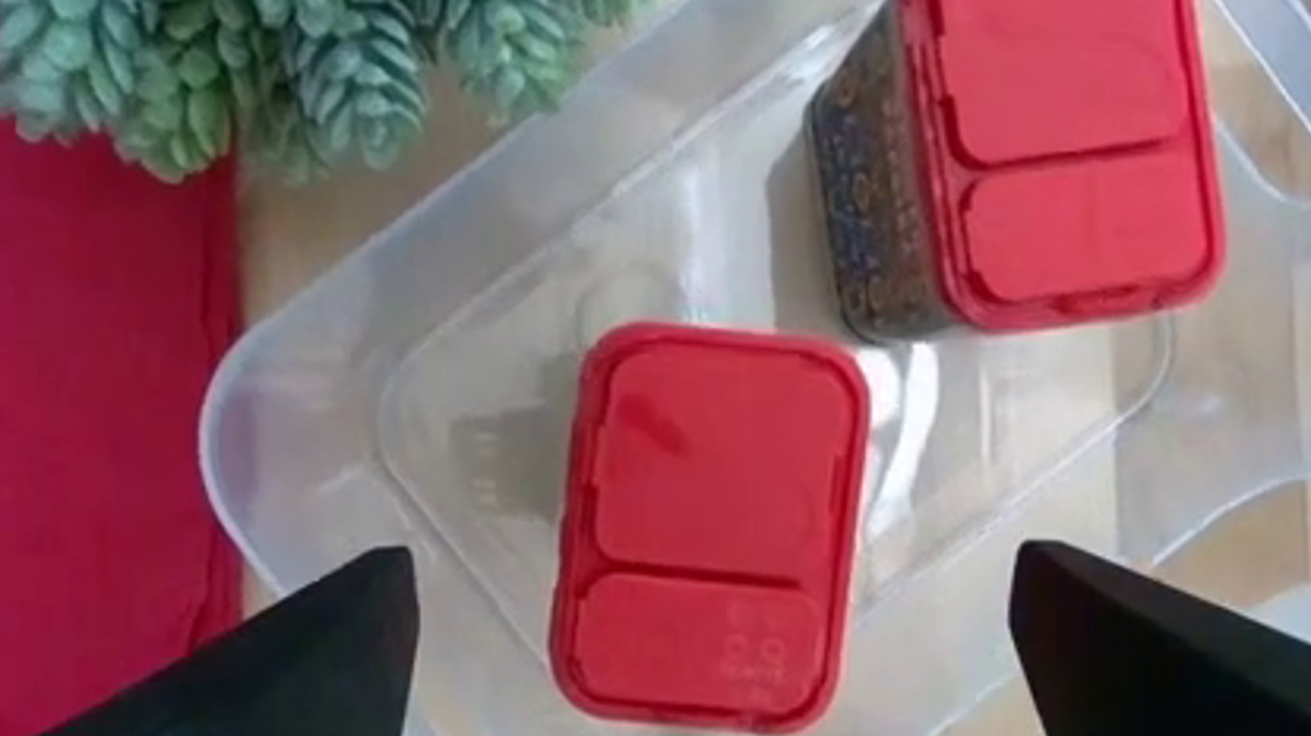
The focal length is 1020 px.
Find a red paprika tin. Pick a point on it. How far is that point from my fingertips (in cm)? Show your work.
Where the fingertips would meet: pixel (719, 586), depth: about 10.9 cm
Red paprika tin: pixel (724, 415), depth: about 16.7 cm
Forward = object depth - fingertip depth = 16.7 - 10.9 = 5.8 cm
Right of the fingertips: about 0.7 cm
Down from the fingertips: about -1.8 cm
Total distance = sqrt(forward^2 + right^2 + down^2) = sqrt(5.8^2 + 0.7^2 + (-1.8)^2) = 6.1 cm
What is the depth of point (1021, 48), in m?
0.166
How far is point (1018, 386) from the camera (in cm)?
25.7
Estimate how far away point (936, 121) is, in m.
0.170
